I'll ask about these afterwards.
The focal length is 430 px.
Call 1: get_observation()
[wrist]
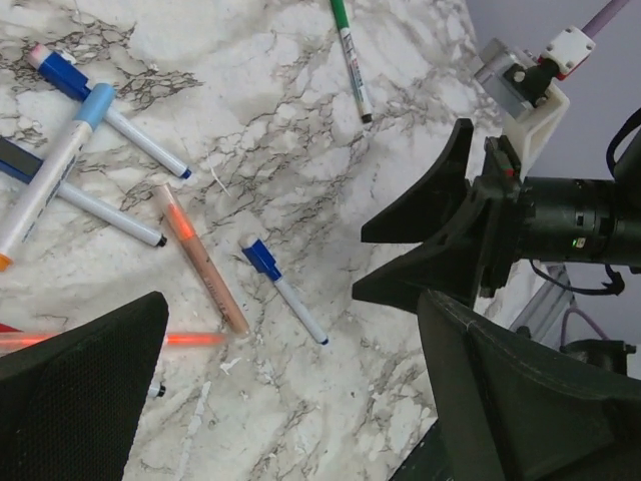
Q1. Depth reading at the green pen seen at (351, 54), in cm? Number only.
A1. 46.0

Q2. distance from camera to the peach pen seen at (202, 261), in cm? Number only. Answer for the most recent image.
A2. 29.2

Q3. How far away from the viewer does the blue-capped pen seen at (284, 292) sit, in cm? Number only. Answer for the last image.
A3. 34.2

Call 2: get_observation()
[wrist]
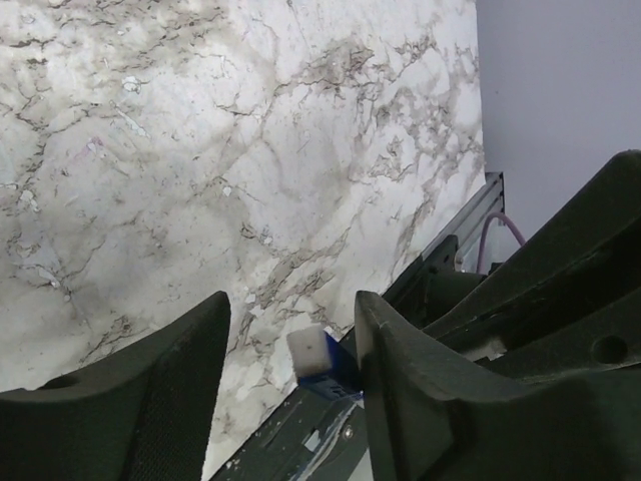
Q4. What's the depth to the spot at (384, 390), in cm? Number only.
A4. 9.2

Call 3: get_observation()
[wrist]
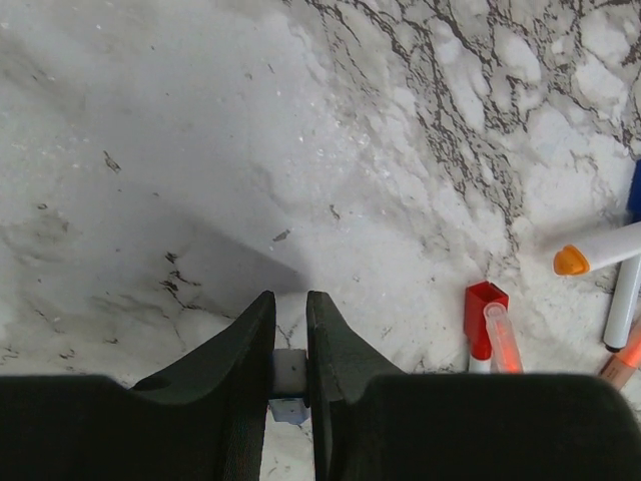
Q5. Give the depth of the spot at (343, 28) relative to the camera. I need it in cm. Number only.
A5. 12.5

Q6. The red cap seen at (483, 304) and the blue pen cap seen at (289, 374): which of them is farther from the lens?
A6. red cap

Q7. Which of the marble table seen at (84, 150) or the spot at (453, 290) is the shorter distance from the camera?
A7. marble table seen at (84, 150)

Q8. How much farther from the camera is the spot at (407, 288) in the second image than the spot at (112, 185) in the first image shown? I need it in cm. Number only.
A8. 17.1

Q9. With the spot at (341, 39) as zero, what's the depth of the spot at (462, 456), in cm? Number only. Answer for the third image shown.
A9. -9.6

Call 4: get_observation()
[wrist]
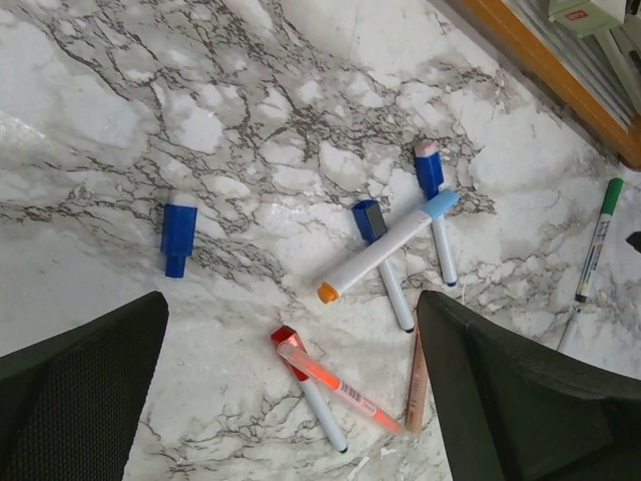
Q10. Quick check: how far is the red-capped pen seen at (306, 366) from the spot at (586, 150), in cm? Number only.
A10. 37.5

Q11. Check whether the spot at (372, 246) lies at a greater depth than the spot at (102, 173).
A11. yes

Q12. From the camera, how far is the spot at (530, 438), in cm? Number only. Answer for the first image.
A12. 7.6

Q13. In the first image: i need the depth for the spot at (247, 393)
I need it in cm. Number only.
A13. 31.0

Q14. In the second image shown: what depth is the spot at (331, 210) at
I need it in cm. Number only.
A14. 32.8

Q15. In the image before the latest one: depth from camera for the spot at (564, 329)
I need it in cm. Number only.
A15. 21.9

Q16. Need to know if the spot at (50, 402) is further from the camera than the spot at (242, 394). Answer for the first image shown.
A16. no

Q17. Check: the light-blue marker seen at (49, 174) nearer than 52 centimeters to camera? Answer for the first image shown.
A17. yes

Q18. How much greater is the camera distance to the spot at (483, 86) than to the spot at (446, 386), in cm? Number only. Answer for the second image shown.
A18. 56.6

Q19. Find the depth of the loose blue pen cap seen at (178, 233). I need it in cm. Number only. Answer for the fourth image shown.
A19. 20.0

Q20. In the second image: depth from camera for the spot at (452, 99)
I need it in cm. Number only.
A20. 51.8

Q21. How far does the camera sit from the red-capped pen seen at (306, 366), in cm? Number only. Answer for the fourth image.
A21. 24.1

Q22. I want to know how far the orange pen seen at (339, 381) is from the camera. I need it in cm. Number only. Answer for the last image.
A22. 26.1

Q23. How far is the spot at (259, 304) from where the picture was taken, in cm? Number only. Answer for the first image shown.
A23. 33.0

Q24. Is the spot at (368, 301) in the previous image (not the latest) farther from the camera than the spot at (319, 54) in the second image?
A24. no

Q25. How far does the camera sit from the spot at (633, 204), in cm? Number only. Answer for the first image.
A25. 26.1

